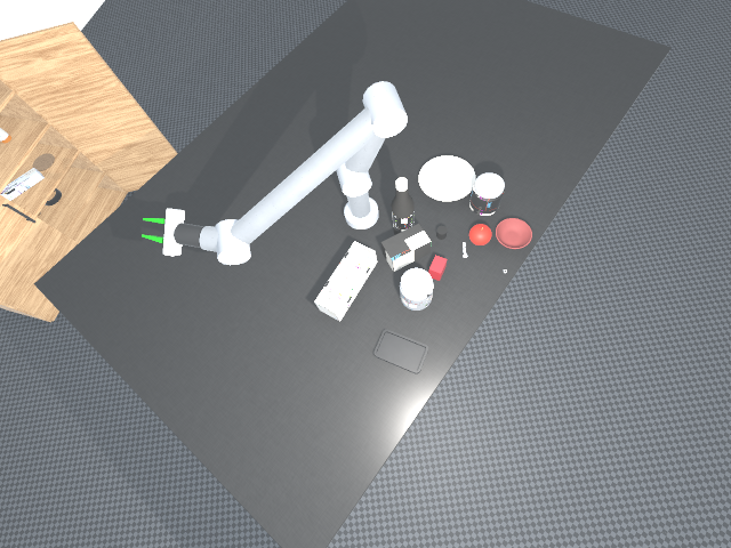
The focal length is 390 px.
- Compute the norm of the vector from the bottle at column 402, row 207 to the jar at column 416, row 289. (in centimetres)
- 21.5cm.
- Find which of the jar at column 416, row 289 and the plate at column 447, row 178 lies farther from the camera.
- The plate.
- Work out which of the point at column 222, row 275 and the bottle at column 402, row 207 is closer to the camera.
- The bottle at column 402, row 207.
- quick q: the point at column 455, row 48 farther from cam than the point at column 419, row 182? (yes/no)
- Yes.
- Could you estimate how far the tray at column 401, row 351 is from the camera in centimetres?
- 101.6cm.
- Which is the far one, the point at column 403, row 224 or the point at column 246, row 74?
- The point at column 246, row 74.
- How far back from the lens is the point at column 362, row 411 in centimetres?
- 96.9cm.
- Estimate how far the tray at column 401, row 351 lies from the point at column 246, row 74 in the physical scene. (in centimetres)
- 218.5cm.
